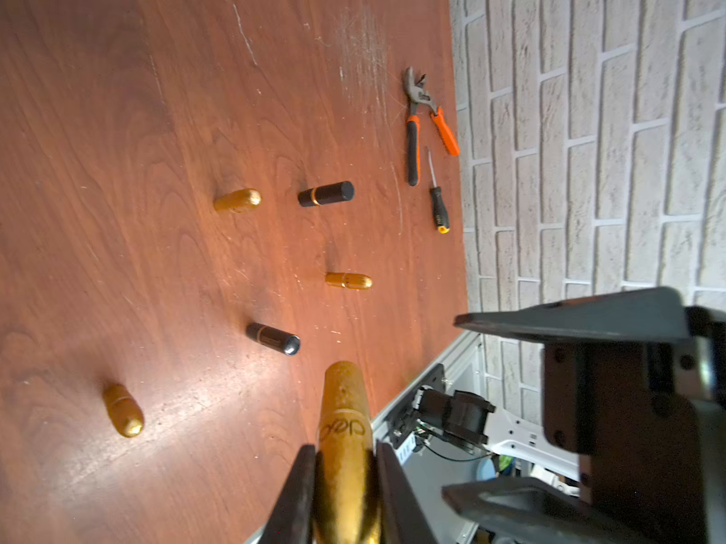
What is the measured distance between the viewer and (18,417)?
0.693 feet

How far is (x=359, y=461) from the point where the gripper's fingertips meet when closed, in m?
0.018

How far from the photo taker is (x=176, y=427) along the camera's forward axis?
29.2cm

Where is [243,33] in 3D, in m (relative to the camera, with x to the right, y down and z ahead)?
(-0.127, -0.237, 0.324)

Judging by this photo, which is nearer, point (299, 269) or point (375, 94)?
point (299, 269)

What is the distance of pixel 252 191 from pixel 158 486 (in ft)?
0.924

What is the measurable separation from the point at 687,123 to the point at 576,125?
14.2 cm

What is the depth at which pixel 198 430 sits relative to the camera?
308 mm

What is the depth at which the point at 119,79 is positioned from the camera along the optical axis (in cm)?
24.9

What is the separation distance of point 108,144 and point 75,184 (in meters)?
0.040

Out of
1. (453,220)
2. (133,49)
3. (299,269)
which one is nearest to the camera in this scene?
(133,49)

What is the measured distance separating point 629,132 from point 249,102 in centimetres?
60.9

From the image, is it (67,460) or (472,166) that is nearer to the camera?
(67,460)

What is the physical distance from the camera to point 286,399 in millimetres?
386

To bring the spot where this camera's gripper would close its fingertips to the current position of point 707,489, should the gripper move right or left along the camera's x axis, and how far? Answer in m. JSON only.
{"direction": "right", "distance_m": 0.129}

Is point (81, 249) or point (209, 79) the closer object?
point (81, 249)

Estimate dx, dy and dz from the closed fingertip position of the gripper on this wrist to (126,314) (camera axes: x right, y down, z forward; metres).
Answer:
(-0.204, -0.018, 0.164)

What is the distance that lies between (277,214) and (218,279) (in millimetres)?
101

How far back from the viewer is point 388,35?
494 mm

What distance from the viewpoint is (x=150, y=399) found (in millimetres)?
274

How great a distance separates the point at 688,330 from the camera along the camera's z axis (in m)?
0.135

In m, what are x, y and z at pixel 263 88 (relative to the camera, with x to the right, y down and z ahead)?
(-0.113, -0.194, 0.344)

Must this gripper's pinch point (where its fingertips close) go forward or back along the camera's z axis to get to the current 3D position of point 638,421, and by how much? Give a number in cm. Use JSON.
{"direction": "forward", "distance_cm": 4.4}

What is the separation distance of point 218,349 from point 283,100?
0.915 feet

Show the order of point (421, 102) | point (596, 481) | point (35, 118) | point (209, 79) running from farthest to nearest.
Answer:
1. point (421, 102)
2. point (209, 79)
3. point (35, 118)
4. point (596, 481)

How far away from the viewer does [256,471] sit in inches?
14.12

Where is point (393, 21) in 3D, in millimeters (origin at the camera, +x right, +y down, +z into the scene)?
(47, -372, 499)
